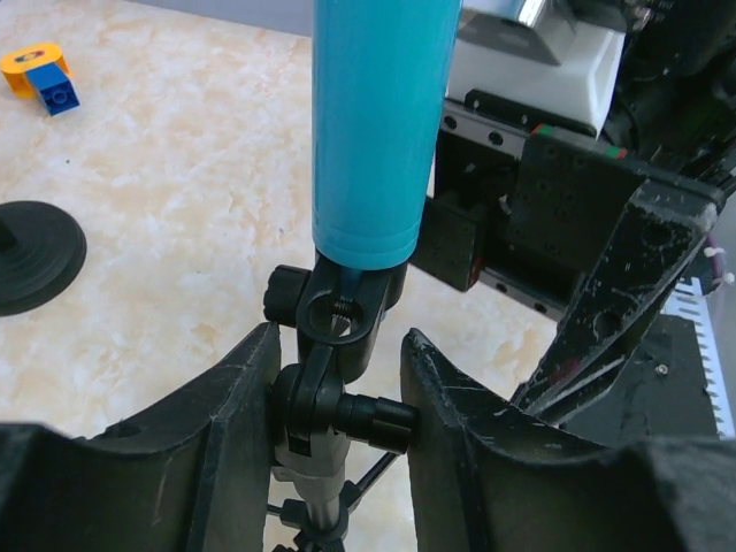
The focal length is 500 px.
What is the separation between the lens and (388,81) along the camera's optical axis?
0.107 metres

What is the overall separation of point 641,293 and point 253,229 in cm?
34.7

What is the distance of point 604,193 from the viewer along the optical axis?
16.4 cm

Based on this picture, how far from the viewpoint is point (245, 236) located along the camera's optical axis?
43.9cm

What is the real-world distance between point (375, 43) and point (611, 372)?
157mm

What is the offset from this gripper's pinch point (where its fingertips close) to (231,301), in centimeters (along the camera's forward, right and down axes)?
(25.1, -10.2, 0.2)

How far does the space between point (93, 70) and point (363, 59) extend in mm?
570

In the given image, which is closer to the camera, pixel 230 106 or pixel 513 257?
pixel 513 257

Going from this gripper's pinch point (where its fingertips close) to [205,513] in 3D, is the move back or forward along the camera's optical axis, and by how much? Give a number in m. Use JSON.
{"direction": "back", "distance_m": 0.083}

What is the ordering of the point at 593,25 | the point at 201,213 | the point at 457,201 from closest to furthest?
the point at 593,25 < the point at 457,201 < the point at 201,213

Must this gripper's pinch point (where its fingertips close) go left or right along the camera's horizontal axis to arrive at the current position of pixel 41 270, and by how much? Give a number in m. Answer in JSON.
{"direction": "left", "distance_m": 0.249}

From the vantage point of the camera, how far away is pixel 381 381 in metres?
0.379

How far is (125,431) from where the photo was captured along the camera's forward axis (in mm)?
71

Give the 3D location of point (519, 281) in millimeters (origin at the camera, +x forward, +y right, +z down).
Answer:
(231, 68, 2)

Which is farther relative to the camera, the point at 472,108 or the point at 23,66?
the point at 23,66

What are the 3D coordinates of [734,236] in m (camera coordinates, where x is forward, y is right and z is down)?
(0.506, 0.359, -0.039)

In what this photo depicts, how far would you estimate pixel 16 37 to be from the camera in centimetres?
56.3

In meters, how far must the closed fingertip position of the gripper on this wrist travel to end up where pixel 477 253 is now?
0.103

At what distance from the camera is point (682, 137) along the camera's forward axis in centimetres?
20.4

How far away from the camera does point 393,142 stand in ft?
0.383

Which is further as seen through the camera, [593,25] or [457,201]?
[457,201]

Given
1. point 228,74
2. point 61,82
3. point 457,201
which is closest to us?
point 457,201

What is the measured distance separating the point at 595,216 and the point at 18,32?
69.2cm

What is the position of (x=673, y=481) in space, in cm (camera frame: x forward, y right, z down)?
(3.2, 1.9, 1.3)

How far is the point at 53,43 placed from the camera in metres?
0.563

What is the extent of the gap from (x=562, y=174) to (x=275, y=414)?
12.0 cm

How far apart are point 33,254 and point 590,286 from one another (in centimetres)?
40.5
